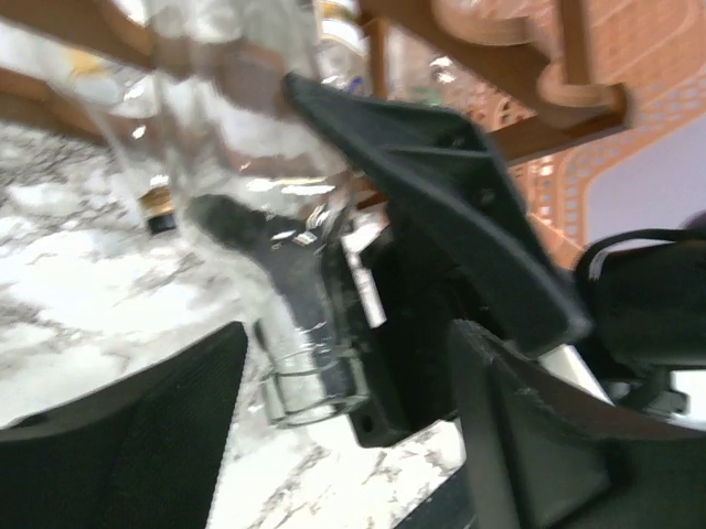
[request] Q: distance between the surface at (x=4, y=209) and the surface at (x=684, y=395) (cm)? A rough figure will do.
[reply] Roughly 42 centimetres in a straight line.
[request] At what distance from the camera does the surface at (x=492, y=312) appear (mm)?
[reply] Roughly 155 millimetres.
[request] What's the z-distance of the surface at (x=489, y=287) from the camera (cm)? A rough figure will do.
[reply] Maybe 15 centimetres.
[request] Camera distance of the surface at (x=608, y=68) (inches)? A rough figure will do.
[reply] Around 22 inches.
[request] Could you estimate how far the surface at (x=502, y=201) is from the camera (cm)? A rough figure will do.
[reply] Roughly 17 centimetres.
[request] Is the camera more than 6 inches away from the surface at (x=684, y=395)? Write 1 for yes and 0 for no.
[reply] 1
